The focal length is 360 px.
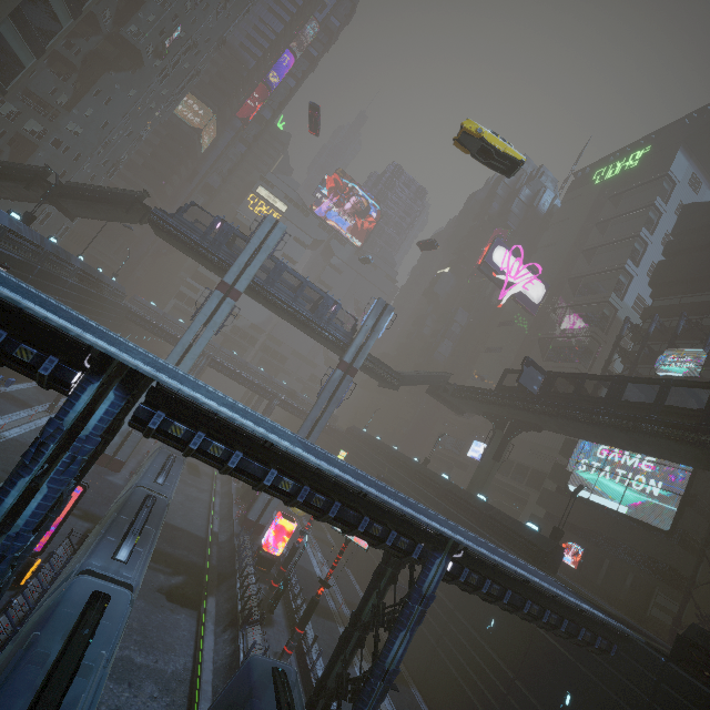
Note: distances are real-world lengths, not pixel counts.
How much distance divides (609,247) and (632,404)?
43.5 meters

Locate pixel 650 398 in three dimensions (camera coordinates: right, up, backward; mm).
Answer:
(23592, -3497, -28328)

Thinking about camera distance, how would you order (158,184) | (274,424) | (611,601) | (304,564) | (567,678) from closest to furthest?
(274,424), (567,678), (611,601), (304,564), (158,184)

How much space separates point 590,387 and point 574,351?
5.58 m

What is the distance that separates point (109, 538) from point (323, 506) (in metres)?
10.4

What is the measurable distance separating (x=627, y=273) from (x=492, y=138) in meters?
45.2

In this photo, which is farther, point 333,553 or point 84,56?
point 84,56

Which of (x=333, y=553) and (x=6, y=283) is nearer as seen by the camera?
(x=6, y=283)

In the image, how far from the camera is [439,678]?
2508 centimetres

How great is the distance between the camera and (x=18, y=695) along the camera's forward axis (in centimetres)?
899

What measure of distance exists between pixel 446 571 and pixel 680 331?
1512 inches

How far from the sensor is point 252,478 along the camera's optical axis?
40.5 ft

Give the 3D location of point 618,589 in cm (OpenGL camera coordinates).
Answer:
(2092, -1863, -2819)

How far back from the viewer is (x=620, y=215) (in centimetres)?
5859

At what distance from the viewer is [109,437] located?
1264 centimetres

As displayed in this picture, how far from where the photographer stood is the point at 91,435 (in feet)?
33.8

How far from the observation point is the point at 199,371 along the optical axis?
57.1 meters

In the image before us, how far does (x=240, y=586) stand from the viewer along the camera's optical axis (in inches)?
982

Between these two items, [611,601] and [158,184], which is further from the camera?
[158,184]

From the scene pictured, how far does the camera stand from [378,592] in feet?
51.2

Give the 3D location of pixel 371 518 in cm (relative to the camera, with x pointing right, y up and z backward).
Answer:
(63, -643, -1395)

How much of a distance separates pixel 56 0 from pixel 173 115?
148 ft

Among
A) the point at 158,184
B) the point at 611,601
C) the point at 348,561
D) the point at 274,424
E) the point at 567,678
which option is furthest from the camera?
the point at 158,184
